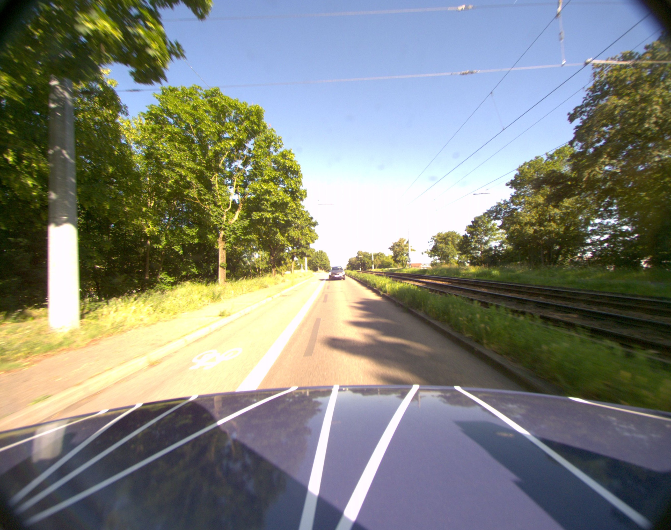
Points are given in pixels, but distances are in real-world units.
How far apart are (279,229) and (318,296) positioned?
6656mm

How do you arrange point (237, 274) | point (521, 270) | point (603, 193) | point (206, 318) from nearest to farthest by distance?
point (206, 318), point (603, 193), point (521, 270), point (237, 274)

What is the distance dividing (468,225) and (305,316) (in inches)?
1575

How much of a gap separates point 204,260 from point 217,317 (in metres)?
17.2

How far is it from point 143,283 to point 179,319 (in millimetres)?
11873

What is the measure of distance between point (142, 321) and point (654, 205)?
79.1 feet

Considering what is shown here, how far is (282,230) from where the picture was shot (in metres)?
17.1

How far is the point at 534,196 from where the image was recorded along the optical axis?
79.3 ft

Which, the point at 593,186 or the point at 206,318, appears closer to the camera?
the point at 206,318

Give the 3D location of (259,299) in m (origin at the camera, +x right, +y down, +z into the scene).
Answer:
(-3.95, 1.60, 11.99)

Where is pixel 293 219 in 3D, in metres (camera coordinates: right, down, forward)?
(-3.02, -3.35, 16.50)

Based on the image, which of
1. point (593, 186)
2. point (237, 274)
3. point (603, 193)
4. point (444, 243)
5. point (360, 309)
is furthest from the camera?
point (444, 243)

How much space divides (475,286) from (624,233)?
2146cm

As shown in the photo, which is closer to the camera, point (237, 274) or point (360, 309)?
point (360, 309)

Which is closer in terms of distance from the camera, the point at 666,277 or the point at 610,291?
the point at 610,291

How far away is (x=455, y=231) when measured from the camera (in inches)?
1964

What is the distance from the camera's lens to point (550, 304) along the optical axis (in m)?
7.73

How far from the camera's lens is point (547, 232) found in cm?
2650

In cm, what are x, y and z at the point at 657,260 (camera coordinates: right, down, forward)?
(2374, -49, 1743)

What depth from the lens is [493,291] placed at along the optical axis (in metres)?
11.6

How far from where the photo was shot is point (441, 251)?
54.6 m

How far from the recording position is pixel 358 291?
14.9 metres

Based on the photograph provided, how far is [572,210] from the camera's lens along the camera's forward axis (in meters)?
26.1
